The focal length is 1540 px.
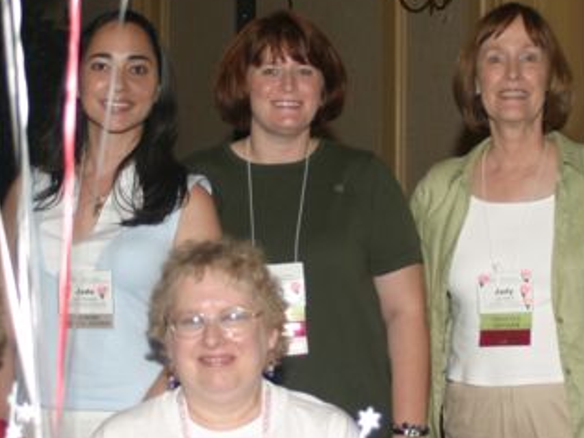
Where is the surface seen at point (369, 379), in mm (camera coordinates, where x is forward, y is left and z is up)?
(3094, -156, -321)

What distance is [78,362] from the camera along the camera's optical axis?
2935 mm

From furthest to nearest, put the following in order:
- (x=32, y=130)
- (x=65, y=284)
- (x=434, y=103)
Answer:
(x=434, y=103) > (x=32, y=130) > (x=65, y=284)

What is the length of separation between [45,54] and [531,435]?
12.1 ft

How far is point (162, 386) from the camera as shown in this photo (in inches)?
112

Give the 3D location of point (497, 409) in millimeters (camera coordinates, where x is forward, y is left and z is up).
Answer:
(3085, -411, -379)

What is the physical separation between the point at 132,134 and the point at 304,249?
414 millimetres

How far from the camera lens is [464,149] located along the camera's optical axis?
20.8 feet

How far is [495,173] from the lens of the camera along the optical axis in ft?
10.4

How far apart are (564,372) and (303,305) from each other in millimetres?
533

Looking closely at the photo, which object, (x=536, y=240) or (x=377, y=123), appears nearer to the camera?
(x=536, y=240)

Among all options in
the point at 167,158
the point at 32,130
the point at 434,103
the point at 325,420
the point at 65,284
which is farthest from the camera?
the point at 434,103

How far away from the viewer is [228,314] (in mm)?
2243

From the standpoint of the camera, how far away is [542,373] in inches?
121

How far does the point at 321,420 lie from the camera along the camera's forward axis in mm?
2294

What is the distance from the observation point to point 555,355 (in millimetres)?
3060

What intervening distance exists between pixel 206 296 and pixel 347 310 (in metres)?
0.87

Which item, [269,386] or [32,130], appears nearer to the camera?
[269,386]

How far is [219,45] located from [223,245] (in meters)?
5.84

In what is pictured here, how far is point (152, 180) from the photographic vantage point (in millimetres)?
3009

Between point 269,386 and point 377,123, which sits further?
point 377,123

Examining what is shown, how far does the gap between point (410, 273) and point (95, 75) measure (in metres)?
0.75

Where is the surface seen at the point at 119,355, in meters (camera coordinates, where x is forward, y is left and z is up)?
(2.92, 0.33, -0.26)
